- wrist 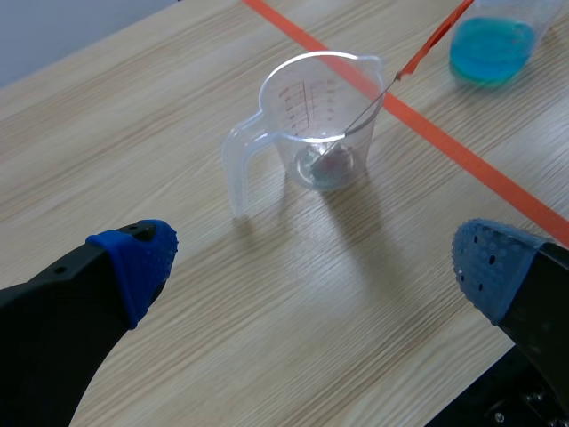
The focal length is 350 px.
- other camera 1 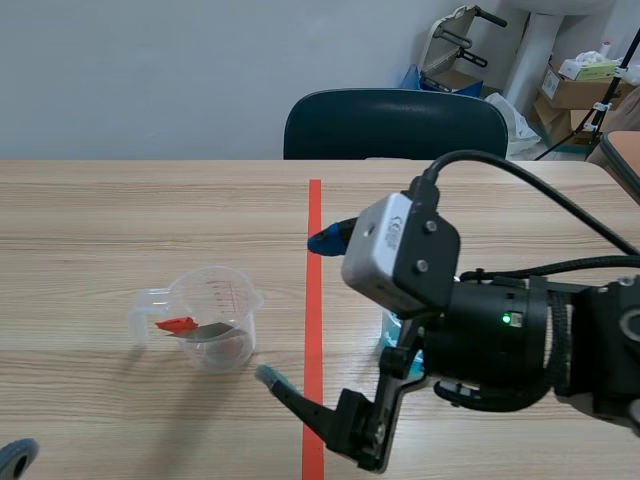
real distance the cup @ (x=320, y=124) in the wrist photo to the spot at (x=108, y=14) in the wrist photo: 626 mm
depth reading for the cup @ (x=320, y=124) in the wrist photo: 333 mm
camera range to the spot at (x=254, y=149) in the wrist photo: 264 mm
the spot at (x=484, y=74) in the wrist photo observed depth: 348 mm
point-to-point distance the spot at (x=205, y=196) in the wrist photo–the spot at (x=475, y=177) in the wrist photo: 245 mm
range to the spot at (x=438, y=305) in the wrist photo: 257 mm
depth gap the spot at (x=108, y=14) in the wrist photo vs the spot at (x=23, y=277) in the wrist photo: 377 mm
